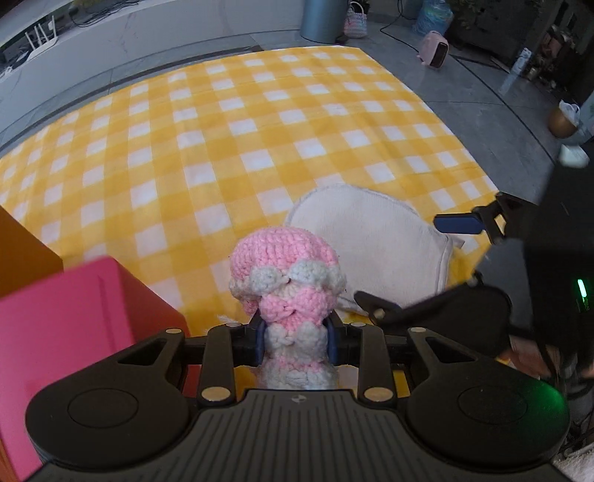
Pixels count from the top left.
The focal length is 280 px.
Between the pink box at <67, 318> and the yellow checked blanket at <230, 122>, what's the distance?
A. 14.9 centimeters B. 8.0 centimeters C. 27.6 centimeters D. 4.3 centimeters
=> C
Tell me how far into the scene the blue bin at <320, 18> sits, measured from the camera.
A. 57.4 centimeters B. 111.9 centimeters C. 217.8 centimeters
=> B
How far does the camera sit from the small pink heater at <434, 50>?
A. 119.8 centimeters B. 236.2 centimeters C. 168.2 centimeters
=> A
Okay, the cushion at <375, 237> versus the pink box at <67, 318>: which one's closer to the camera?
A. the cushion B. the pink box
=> B
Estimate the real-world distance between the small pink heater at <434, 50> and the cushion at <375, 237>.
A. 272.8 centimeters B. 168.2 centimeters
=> B
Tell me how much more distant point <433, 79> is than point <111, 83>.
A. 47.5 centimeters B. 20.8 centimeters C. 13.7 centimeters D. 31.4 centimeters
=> D
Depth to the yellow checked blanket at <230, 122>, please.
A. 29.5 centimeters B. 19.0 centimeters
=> A
